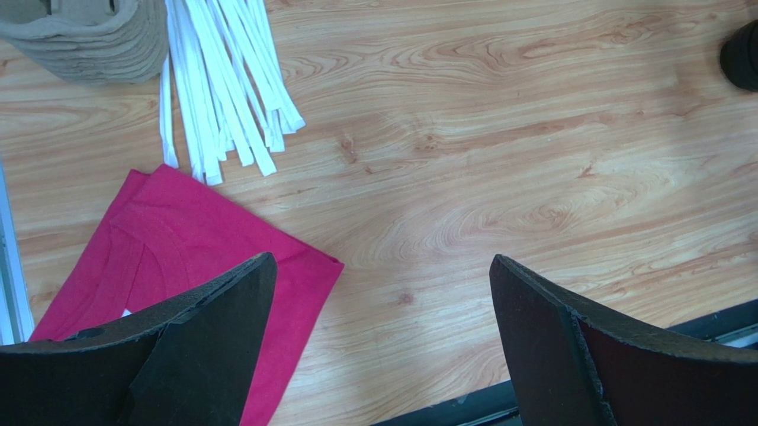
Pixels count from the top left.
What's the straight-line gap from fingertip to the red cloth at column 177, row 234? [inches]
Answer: 11.2
